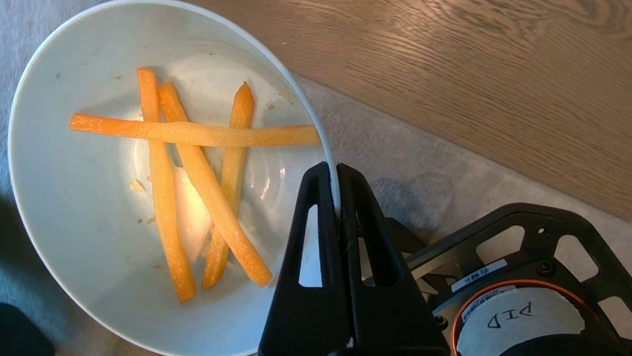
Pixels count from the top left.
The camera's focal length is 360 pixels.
- Judging by depth only, is point (28, 336) nearer to the viewer than point (403, 175)?
- no
- Judging by depth only, is point (473, 307) nearer to the viewer than point (274, 15)?
- yes
- Judging by depth only, is point (28, 286) nearer to the viewer than point (614, 45)?
- no
- Depth estimate for point (356, 151), please. (in meters) Answer in a sentence.
- I'd say 0.773 m.
- What's the as-the-crow-flies distance from point (28, 336) to point (28, 286) in meters? Tell me briefly.
- 0.153 m
- Find the real distance, not the image one, between point (403, 175) and point (356, 151). (in meters) Tell me briefly.
- Close to 0.113 m.
